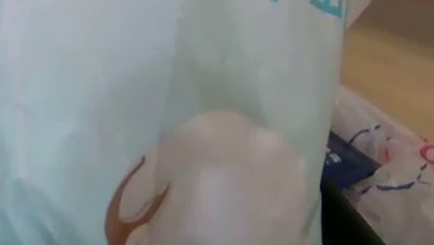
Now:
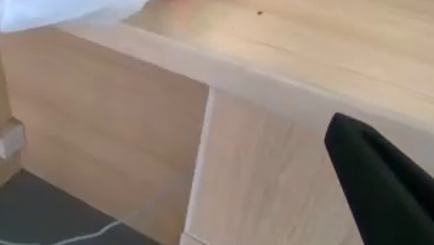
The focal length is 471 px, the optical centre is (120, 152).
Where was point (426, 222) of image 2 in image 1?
on the gripper
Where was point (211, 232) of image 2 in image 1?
out of view
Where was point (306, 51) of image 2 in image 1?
out of view
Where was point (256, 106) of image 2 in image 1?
out of view
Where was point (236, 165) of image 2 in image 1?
out of view
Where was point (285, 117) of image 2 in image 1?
out of view
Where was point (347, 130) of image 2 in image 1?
on the gripper
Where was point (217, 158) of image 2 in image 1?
out of view
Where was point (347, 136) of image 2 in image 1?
on the gripper
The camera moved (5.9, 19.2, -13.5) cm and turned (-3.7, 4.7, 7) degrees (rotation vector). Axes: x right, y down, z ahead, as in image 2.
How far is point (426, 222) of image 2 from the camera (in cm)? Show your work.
Same point in image 1: it moves with the camera, so can't triangulate
Depth ≈ 8.6 cm
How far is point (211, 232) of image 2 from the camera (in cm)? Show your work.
Same point in image 1: out of view, so can't triangulate
Depth ≈ 34.6 cm
